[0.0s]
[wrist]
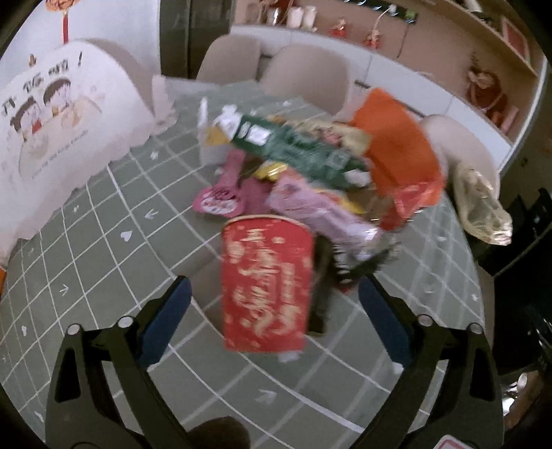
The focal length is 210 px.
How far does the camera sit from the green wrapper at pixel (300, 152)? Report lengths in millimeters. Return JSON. {"answer_mm": 195}
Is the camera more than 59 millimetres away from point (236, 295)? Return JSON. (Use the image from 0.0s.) {"answer": true}
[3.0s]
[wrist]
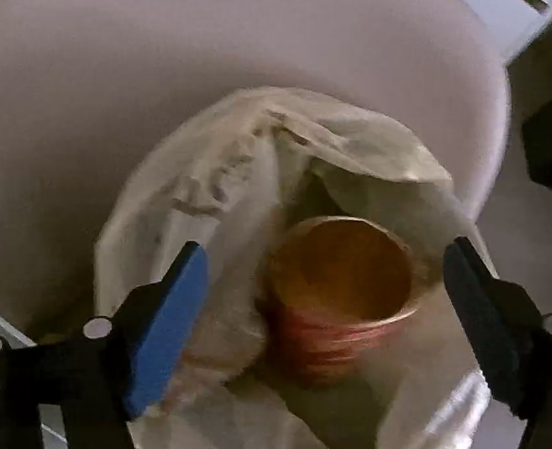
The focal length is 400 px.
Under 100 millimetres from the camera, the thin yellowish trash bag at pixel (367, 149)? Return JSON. {"answer": false}
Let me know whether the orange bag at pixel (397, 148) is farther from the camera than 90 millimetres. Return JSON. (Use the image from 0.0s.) {"answer": true}
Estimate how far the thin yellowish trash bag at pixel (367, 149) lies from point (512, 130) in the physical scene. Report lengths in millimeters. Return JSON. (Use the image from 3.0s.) {"answer_mm": 1690}
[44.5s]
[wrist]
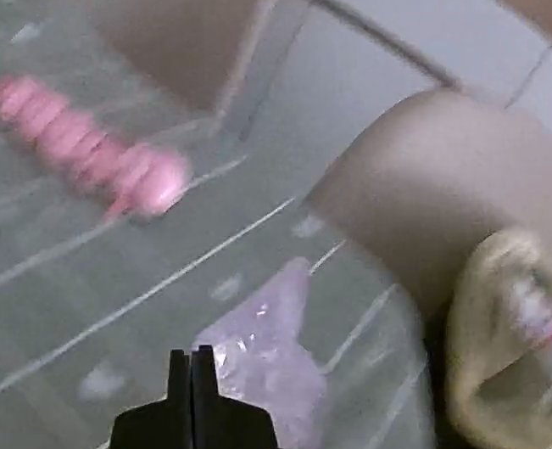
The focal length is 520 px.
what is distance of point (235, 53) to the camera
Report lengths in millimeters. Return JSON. {"answer_mm": 803}
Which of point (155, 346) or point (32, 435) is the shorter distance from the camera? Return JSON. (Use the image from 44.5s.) {"answer": "point (32, 435)"}
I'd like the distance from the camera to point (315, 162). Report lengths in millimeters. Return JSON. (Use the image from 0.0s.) {"answer_mm": 197}
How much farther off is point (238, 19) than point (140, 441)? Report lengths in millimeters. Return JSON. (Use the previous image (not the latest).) {"answer_mm": 33}
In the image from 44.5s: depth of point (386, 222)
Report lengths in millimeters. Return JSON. {"answer_mm": 465}
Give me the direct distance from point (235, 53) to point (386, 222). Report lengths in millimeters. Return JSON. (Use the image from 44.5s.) {"answer_mm": 462}
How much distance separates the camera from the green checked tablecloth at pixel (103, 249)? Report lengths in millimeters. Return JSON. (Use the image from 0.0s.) {"answer_mm": 161}
